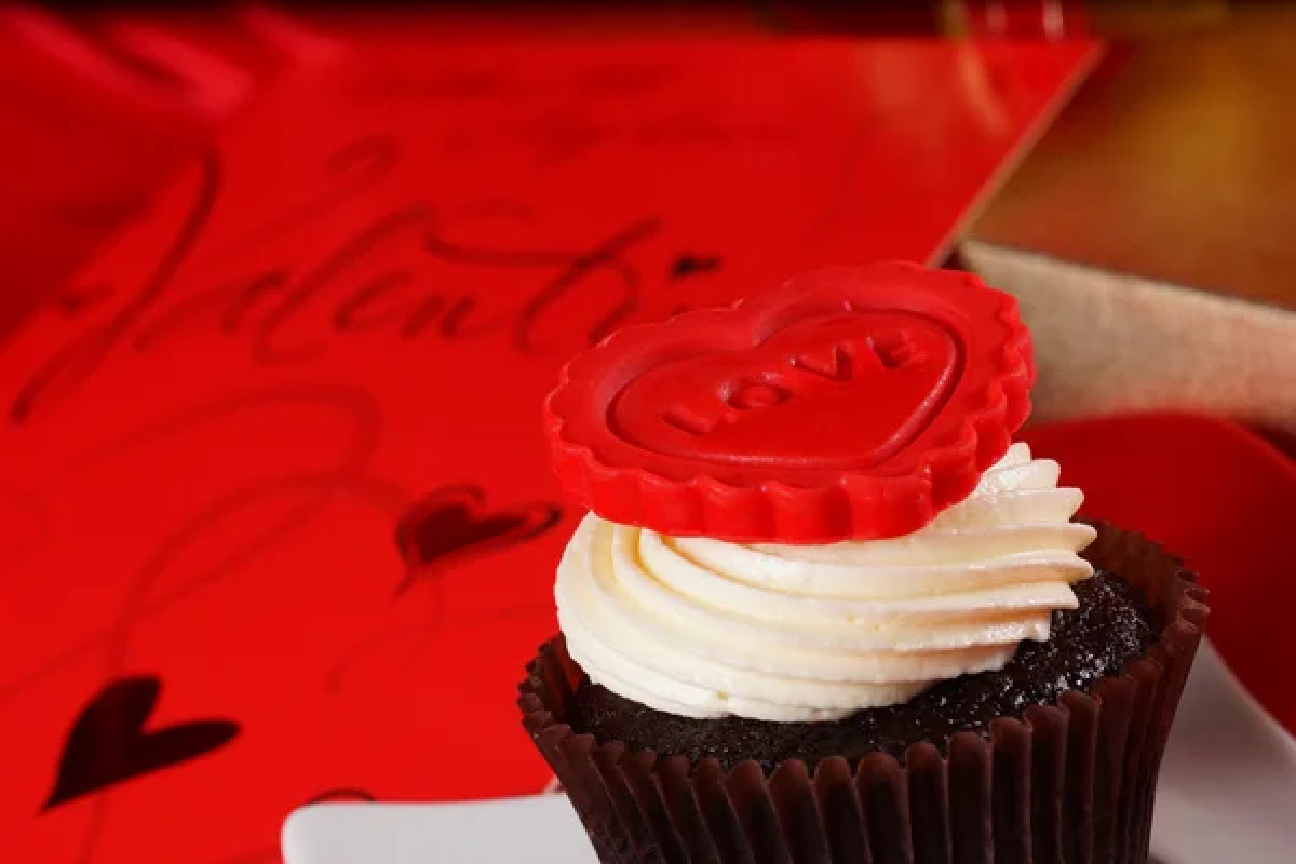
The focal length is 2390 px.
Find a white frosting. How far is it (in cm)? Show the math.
Location: (824, 603)
Opposite edges: (569, 642), (1087, 564)
Apparent span = sqrt((1087 - 569)^2 + (642 - 564)^2) = 524 px
Actual span: about 5.5 cm
Distance from the camera = focal length * actual span / apparent span = 2390 * 5.5 / 524 = 25.1 cm
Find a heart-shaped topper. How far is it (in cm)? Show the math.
Location: (798, 407)
Opposite edges: (556, 454), (1031, 368)
Apparent span = sqrt((1031 - 556)^2 + (454 - 368)^2) = 483 px
Actual span: about 5.1 cm
Distance from the camera = focal length * actual span / apparent span = 2390 * 5.1 / 483 = 25.2 cm
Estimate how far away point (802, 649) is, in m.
0.248
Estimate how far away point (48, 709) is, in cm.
31.8
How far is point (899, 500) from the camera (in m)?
0.240
